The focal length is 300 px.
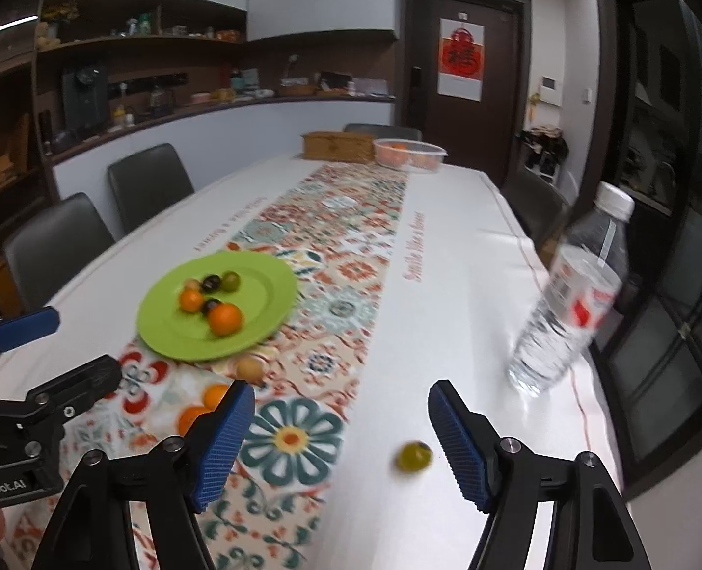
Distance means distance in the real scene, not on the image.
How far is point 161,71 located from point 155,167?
942 mm

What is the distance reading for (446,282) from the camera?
434 millimetres

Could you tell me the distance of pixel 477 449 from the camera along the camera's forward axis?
0.240ft

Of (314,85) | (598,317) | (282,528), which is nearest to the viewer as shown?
(282,528)

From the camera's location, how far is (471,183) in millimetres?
915

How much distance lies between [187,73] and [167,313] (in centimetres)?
204.2

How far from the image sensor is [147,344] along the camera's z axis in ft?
0.934

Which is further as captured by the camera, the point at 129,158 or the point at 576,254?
the point at 129,158

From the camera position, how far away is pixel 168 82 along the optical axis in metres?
1.310

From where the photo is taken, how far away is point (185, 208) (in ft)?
2.231

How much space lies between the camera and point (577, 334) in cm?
20.9

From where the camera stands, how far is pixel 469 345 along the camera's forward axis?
333 mm

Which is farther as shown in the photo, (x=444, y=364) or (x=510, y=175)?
(x=510, y=175)

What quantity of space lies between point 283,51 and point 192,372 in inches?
95.30

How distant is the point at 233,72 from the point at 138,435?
2593mm

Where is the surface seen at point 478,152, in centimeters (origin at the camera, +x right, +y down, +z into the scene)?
(102.7, -107.0, 211.7)

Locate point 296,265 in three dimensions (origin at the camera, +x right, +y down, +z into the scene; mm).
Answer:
(-83, -31, 459)

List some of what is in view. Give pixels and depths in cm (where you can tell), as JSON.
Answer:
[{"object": "water bottle", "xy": [568, 297]}, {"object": "brown kiwi", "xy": [249, 369], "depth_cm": 26.9}, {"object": "green plate", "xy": [166, 336], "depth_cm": 30.4}, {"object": "small green fruit", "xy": [415, 456], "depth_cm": 20.2}]
